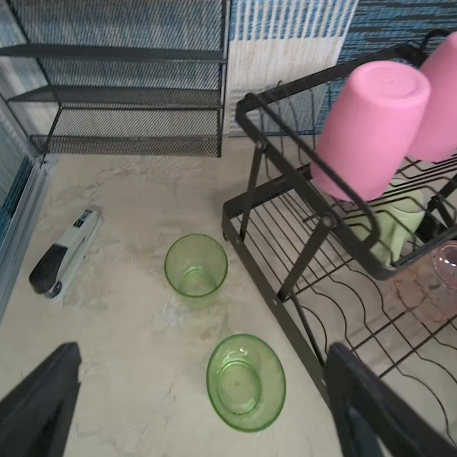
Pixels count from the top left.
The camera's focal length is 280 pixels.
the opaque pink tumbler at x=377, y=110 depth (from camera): 0.21 meters
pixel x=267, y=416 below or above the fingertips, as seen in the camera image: below
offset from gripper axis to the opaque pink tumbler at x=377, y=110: right: 0.13 meters; up: 0.05 meters
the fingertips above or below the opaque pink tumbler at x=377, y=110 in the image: below
